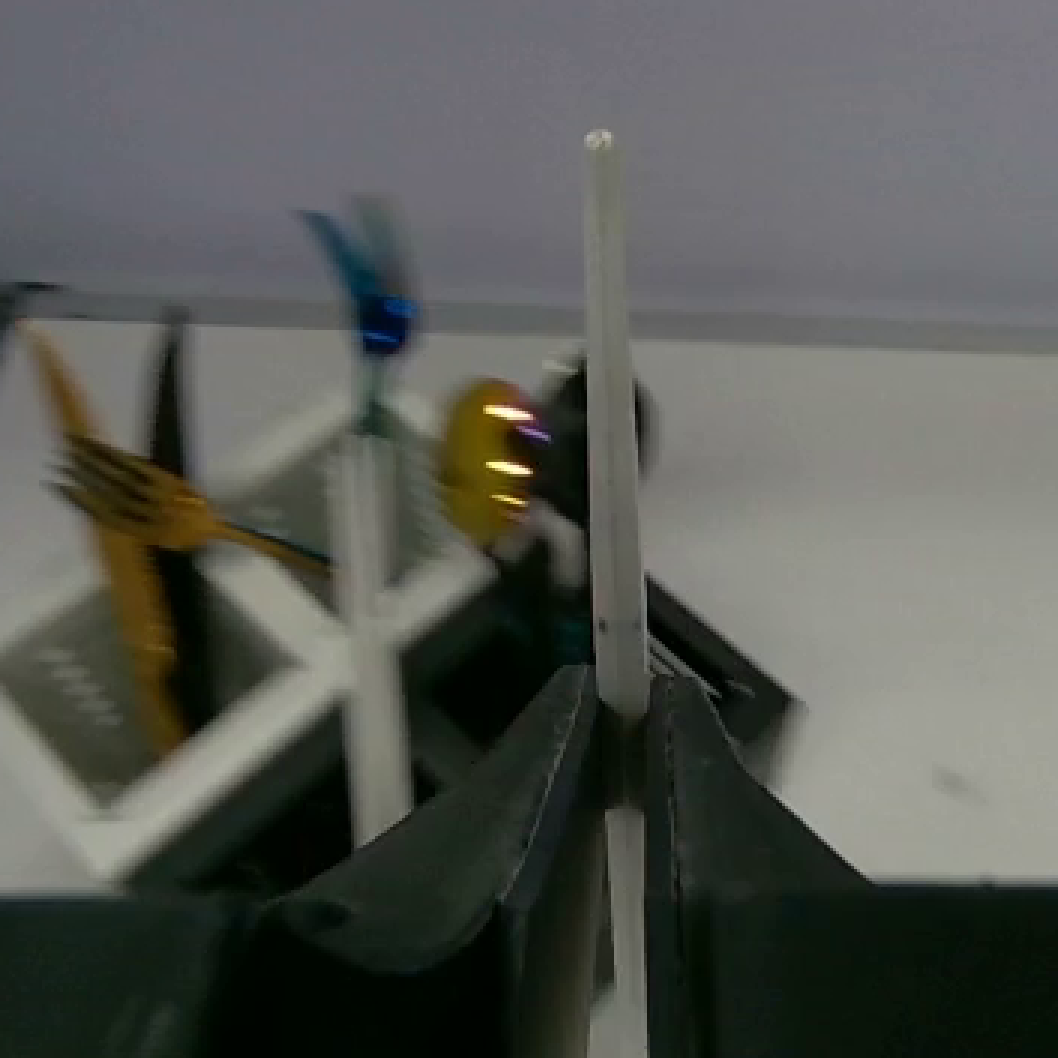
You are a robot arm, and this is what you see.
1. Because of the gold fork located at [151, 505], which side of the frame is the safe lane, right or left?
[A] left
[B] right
B
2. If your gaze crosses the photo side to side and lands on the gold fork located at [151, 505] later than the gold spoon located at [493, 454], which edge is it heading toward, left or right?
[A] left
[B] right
A
